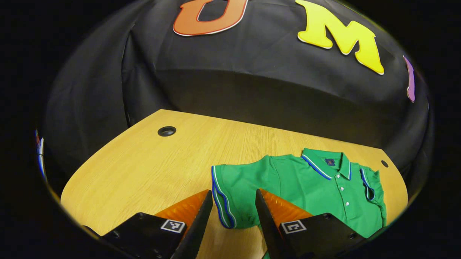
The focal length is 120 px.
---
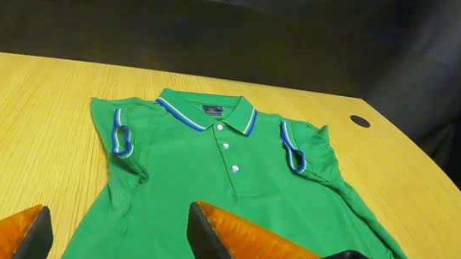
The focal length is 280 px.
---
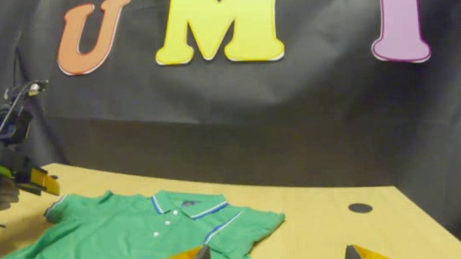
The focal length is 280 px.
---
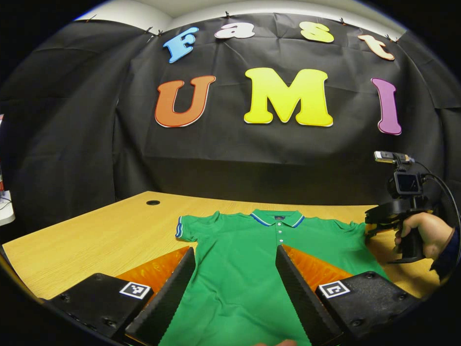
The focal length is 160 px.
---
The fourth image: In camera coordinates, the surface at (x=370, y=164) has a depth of 45.4 centimetres.
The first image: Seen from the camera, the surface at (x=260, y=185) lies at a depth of 18.2 centimetres.
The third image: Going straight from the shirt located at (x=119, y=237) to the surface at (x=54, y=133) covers 64.9 centimetres.
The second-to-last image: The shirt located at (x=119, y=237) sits 42.6 centimetres from the camera.
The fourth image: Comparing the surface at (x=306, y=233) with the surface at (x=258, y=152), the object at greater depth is the surface at (x=258, y=152).
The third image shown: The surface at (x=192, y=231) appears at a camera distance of 46.1 centimetres.
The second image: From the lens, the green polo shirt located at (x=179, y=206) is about 26.7 centimetres away.
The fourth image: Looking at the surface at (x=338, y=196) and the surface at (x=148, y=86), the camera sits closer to the surface at (x=338, y=196).
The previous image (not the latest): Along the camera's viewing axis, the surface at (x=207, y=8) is 67.8 centimetres out.
